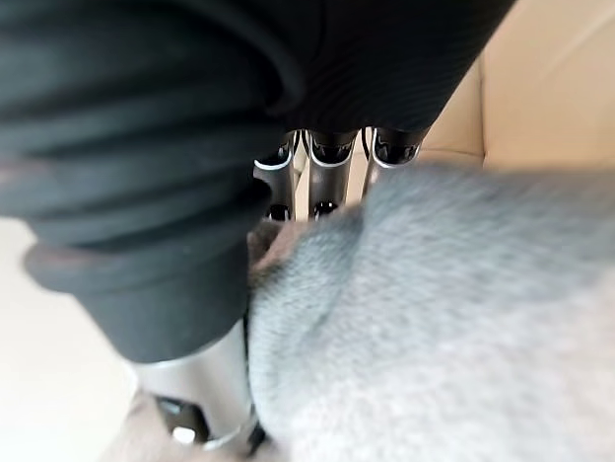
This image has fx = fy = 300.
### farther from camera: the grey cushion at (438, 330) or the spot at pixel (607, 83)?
spot at pixel (607, 83)

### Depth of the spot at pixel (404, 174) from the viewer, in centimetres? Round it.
7

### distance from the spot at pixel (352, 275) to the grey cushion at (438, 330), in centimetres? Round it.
2

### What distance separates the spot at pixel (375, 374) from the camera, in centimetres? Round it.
6

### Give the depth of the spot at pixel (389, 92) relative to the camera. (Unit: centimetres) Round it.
7

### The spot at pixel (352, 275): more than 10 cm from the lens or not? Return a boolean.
false

